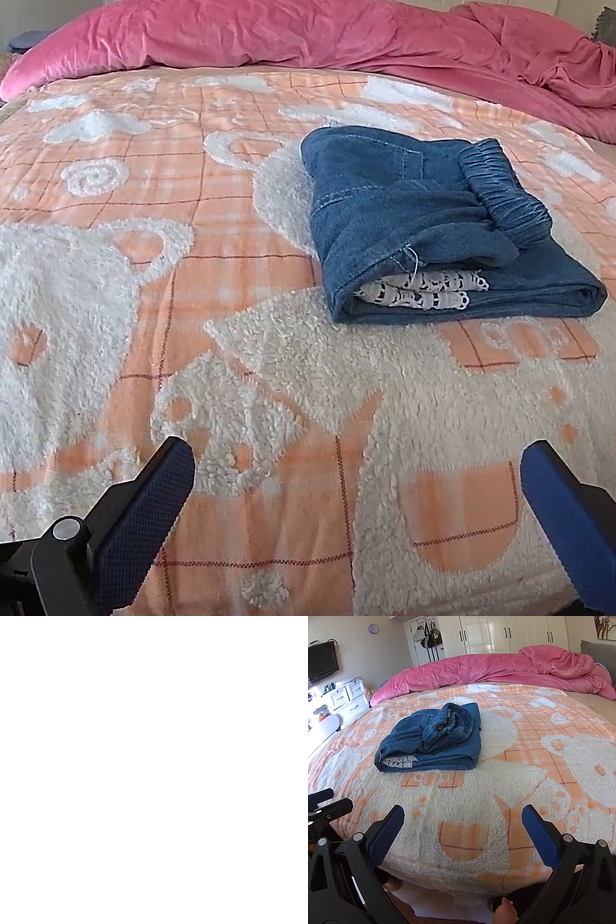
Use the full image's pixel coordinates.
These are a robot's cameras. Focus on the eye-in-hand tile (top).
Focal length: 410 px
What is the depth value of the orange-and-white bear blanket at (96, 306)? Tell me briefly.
201 millimeters.
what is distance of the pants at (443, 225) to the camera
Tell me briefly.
About 179 millimeters from the camera.
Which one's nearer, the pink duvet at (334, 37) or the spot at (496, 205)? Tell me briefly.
The spot at (496, 205).
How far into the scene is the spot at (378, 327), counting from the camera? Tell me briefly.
Its depth is about 204 millimeters.
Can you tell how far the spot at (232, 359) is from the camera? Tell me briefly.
It's about 183 millimeters away.
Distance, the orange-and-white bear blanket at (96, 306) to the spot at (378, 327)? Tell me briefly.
Around 152 millimeters, point to point.
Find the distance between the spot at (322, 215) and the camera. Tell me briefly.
It's about 214 millimeters away.
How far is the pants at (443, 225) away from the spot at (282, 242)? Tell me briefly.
Around 106 millimeters, point to point.
